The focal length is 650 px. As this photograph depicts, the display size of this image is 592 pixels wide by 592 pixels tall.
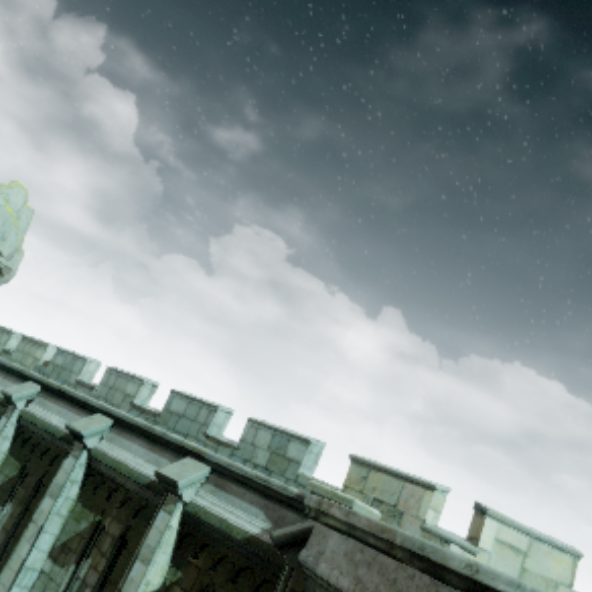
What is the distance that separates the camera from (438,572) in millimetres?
6698

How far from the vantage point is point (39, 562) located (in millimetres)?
14924

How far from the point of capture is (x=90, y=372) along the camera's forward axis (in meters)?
24.5

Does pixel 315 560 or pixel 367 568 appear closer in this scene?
pixel 367 568

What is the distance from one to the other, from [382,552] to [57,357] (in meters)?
20.9

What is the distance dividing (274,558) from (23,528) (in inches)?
302

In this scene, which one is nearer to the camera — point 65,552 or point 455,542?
point 455,542

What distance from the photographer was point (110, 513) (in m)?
14.5

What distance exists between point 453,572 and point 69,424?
1122 cm

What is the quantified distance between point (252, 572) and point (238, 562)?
1.34ft

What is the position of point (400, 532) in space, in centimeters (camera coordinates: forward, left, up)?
(717, -110, -243)

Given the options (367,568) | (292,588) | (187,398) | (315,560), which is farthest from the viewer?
(187,398)

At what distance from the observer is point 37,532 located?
14940mm

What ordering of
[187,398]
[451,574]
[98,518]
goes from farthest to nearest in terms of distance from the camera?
[187,398] → [98,518] → [451,574]

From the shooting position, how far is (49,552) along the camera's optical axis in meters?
15.0

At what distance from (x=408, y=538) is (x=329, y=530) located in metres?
1.77

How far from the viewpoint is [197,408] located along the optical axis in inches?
776

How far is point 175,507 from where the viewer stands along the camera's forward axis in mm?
12901

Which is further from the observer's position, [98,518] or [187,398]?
[187,398]

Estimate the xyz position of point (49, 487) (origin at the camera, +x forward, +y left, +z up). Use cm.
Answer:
(1542, 558, -424)

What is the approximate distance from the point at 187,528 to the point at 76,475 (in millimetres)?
3689

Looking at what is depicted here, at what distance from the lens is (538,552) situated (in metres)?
14.1

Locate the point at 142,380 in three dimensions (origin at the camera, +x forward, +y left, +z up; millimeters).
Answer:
(21820, 5012, -2625)
